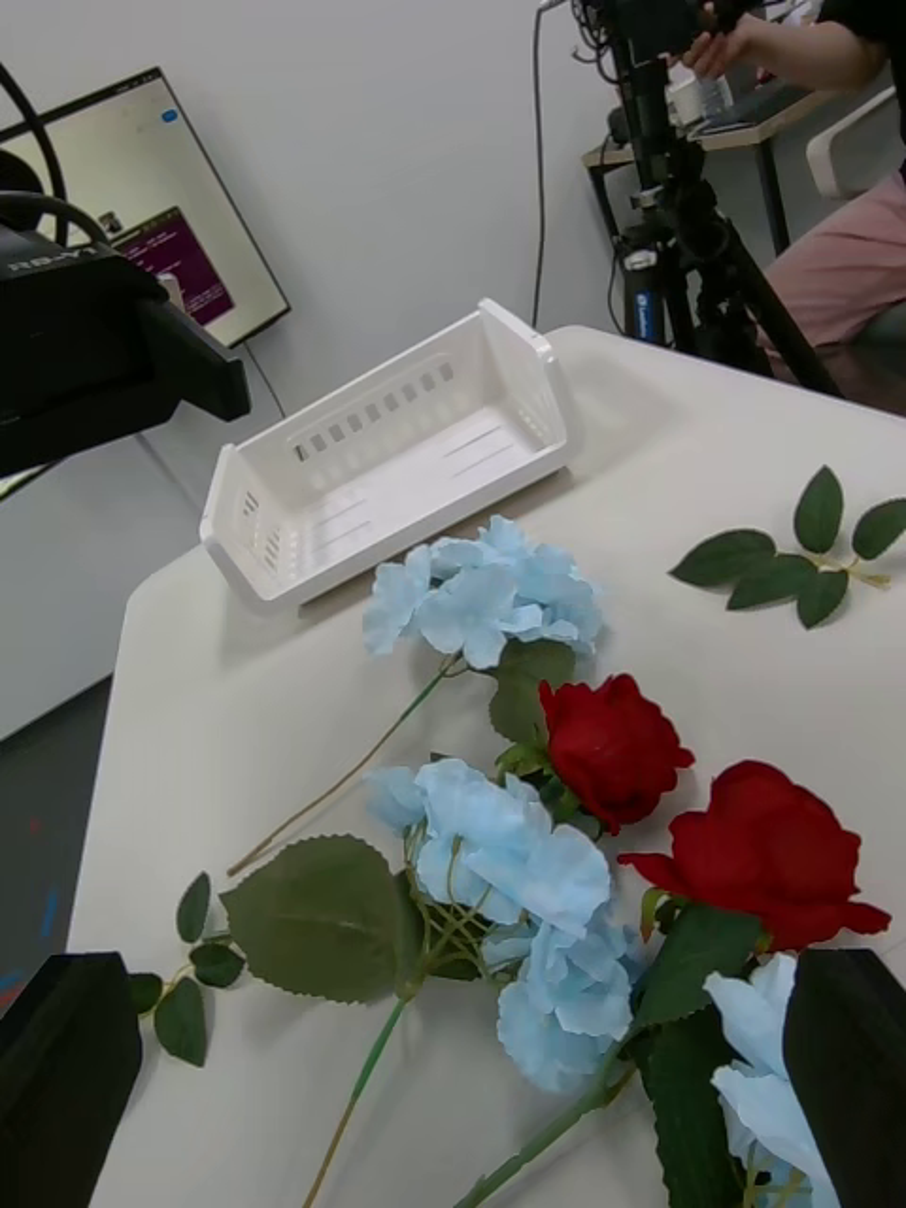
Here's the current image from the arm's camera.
After rotating the image 180 degrees, is the stem at (378, 1046) on the right or left of the red rose at (774, 850)? -> right
Using a heat-style depth colormap where near is light and far is dark, would the big green leaf at (816, 521) or the red rose at (774, 850) be the lighter patch? Answer the red rose at (774, 850) or the big green leaf at (816, 521). -> the red rose
In image pixels, stepping by dx = x of the stem at (378, 1046) minus x of the big green leaf at (816, 521) moves you which way, right or left? -> left
Does the red rose at (774, 850) fall short of being as close to the camera as the big green leaf at (816, 521)? -> no
With 12 o'clock as straight ahead, which is closer to the direction of the big green leaf at (816, 521) for a viewer at the camera looking where it looks: 9 o'clock or 3 o'clock? -> 3 o'clock
